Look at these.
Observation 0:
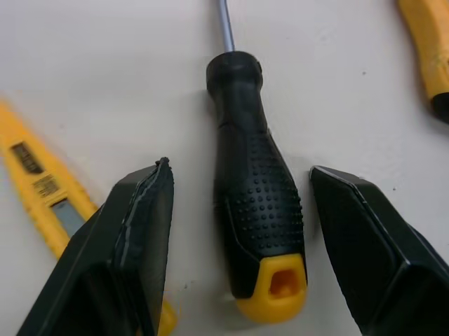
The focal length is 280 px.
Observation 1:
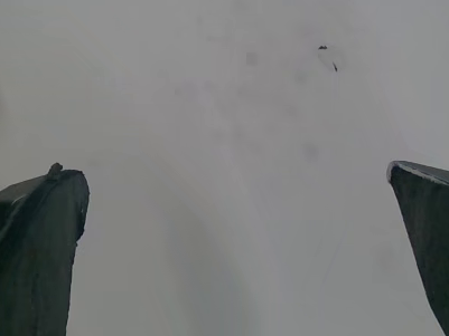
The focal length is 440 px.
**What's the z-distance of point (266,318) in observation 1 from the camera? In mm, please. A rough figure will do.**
Approximately 166 mm.

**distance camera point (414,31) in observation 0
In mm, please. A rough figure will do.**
Its depth is about 123 mm.

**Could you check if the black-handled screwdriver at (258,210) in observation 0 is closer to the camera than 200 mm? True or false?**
true

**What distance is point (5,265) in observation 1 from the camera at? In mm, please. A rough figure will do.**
That's 61 mm.

